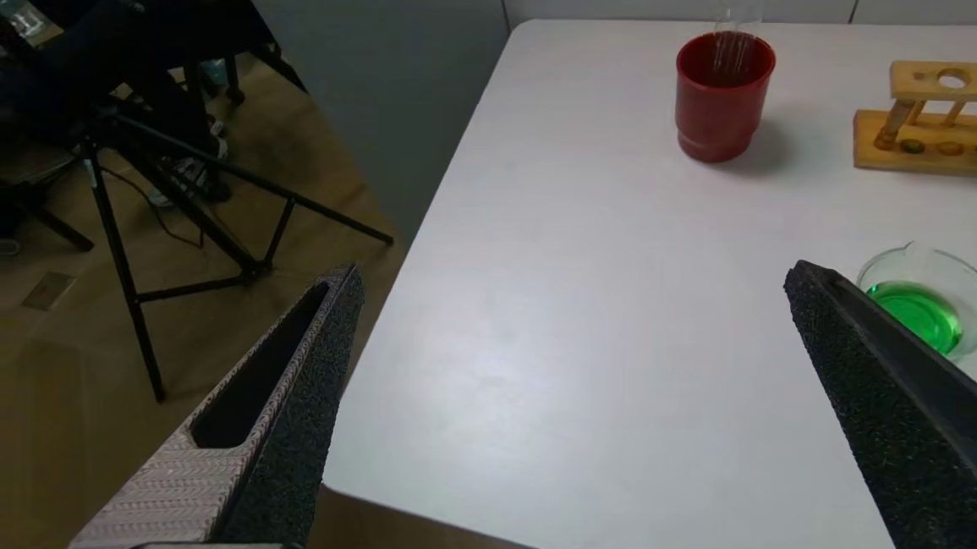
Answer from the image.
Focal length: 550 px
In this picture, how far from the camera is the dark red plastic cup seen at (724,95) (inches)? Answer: The dark red plastic cup seen at (724,95) sits about 17.7 in away.
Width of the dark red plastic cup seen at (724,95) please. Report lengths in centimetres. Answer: It measures about 7.7 cm.
